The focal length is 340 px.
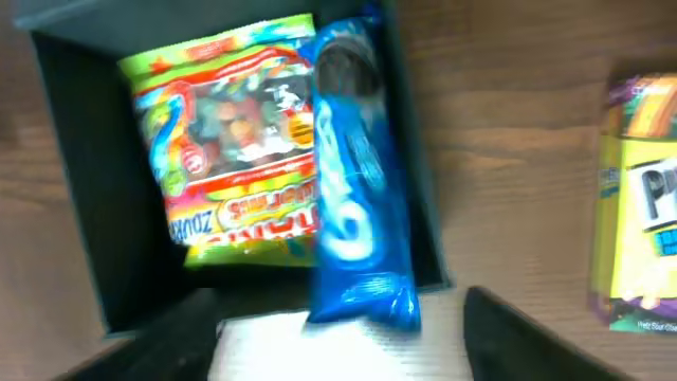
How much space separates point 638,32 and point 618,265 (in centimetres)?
14.2

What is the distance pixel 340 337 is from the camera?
0.26m

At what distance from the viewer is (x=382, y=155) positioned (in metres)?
0.18

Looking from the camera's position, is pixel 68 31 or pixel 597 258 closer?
pixel 68 31

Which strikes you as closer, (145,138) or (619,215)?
(619,215)

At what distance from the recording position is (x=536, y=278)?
0.23m

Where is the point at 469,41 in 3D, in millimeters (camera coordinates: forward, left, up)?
(224, -88, 97)

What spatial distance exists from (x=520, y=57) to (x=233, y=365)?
30.8cm

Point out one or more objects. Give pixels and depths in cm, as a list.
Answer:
- blue packet [354, 181]: 17.3 cm
- gummy packet [234, 138]: 22.7 cm
- yellow Pretz packet [640, 212]: 19.1 cm

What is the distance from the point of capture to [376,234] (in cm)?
17.0

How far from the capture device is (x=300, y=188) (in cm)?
21.8

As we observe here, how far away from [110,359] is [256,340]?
9.02 inches

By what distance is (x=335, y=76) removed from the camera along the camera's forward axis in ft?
0.60

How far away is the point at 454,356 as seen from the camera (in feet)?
0.80

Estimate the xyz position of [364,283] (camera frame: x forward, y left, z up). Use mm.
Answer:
(170, -14, -46)

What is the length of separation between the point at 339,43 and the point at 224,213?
0.415 ft

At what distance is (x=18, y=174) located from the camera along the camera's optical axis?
28.8cm
